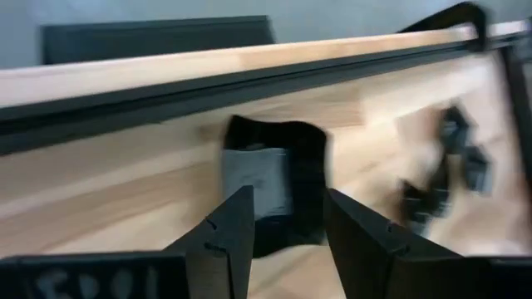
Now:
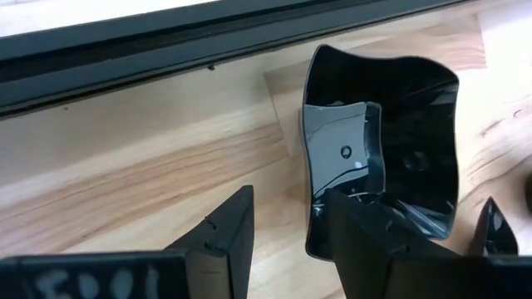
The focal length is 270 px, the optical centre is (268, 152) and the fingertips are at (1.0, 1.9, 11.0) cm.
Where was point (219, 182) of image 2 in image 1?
[159, 205]
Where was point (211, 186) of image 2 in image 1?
[153, 208]
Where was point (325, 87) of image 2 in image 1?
[239, 139]
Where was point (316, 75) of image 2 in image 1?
[232, 131]
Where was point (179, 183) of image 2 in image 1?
[130, 205]
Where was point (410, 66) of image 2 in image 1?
[296, 127]
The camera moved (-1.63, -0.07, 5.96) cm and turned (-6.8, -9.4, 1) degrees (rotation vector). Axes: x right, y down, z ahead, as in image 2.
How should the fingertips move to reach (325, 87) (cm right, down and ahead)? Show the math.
Match in image 1: (239, 139)
Lens distortion: small
Corrected for the turn = (239, 139) rotated by (6.8, 9.4, -1) degrees = (283, 107)
Disparity in x = 283 − 325 = -42 px
Pixels from centre = 283 − 268 = 15 px
Depth = (focal length × move right − pixels from centre × move ahead) / disparity = (270 × (-1.63) − 15 × 5.96) / (-42) = (-440.1 − 89.4) / (-42) = -529.5 / (-42) = 12.6 cm
Right of the camera = (x − centre x) × depth / focal length = (325 − 268) × 12.6 / 270 = 2.7 cm
Down from the camera = (y − centre y) × depth / focal length = (87 − 152) × 12.6 / 270 = -3.0 cm
From the fingertips = (right, down, depth) − fingertips = (2.7, -3.0, 12.6) − (1.0, 1.9, 11.0) = (1.7, -4.9, 1.6) cm
Between the fingers? no
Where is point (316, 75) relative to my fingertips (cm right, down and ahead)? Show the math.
Match in image 1: (232, 131)
Lens distortion: small
Corrected for the turn = (232, 131) rotated by (6.8, 9.4, -1) degrees = (276, 99)
Disparity in x = 276 − 316 = -40 px
Pixels from centre = 276 − 268 = 8 px
Depth = (focal length × move right − pixels from centre × move ahead) / disparity = (270 × (-1.63) − 8 × 5.96) / (-40) = (-440.1 − 47.68) / (-40) = -487.78 / (-40) = 12.2 cm
Right of the camera = (x − centre x) × depth / focal length = (316 − 268) × 12.2 / 270 = 2.2 cm
Down from the camera = (y − centre y) × depth / focal length = (75 − 152) × 12.2 / 270 = -3.5 cm
From the fingertips = (right, down, depth) − fingertips = (2.2, -3.5, 12.2) − (1.0, 1.9, 11.0) = (1.2, -5.4, 1.2) cm
Between the fingers? no
